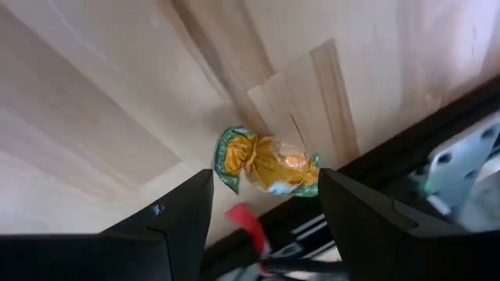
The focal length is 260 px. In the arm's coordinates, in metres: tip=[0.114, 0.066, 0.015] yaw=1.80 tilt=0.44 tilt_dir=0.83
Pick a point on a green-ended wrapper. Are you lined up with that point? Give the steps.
Green-ended wrapper: at (265, 163)
Spot straight below the gripper: (270, 174)
Error right in the picture: about -0.001 m
Error up in the picture: about 0.002 m
Picture right, in the arm's axes = (cos(yaw), sin(yaw)) = (cos(1.80), sin(1.80)) = (-0.227, 0.974)
Picture up, in the arm's axes = (-sin(yaw), cos(yaw)) = (-0.974, -0.227)
Move = error right * picture right + error up * picture up = -0.001 * (-0.227, 0.974) + 0.002 * (-0.974, -0.227) = (-0.002, -0.001) m
New position = tip + move = (0.114, 0.066) + (-0.002, -0.001) = (0.112, 0.065) m
Length of the move = sqrt((-0.002)^2 + (-0.001)^2) = 0.002 m
Lined up (within 0.02 m)? 0.002 < 0.02, so yes
